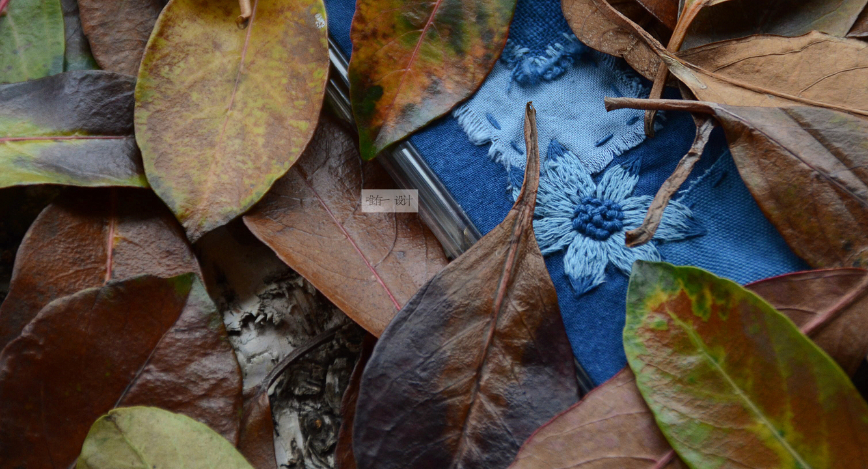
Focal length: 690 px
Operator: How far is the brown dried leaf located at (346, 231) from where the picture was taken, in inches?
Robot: 7.4 inches
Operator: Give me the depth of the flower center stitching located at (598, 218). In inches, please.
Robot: 7.0 inches
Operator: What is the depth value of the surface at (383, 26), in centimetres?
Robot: 18.3 centimetres
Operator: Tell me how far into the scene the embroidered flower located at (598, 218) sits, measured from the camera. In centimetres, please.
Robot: 17.7 centimetres
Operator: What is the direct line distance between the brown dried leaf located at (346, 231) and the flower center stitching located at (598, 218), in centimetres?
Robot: 6.7 centimetres
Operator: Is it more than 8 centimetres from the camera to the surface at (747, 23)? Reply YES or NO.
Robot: YES
